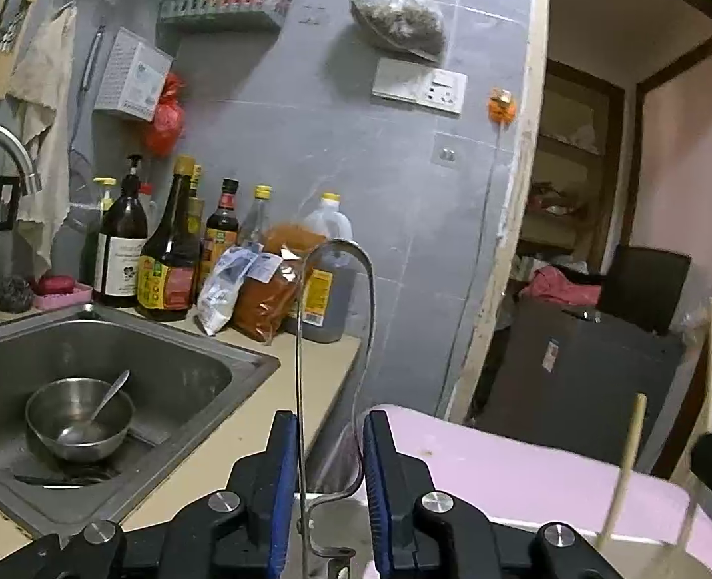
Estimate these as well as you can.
From this vantage point, how far off is the point at (133,30)?
59.4 centimeters
Of the point at (590,164) and the point at (655,274), which lies nearer to the camera?
the point at (655,274)
How far away does the point at (493,493) sit from the point where this was shot?
33.9 centimeters
